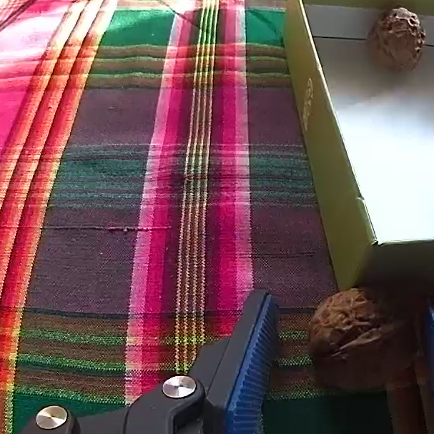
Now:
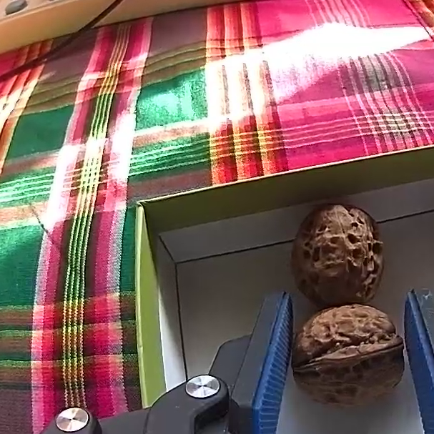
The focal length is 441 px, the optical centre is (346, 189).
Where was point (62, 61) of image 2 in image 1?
out of view
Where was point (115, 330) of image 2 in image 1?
[242, 61]
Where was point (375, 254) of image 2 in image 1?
[421, 36]
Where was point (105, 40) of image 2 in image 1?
out of view
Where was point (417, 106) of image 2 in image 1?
out of view
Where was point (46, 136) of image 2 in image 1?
out of view
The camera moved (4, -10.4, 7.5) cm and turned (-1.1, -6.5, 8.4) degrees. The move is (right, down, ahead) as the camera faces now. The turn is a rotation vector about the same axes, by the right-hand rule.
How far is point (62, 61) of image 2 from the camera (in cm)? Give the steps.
Same point in image 1: out of view, so can't triangulate
Depth by eye ≈ 22.0 cm
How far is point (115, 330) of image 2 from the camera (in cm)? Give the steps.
Same point in image 1: (242, 61)
Lens distortion: too large to triangulate
Depth by eye ≈ 12.5 cm
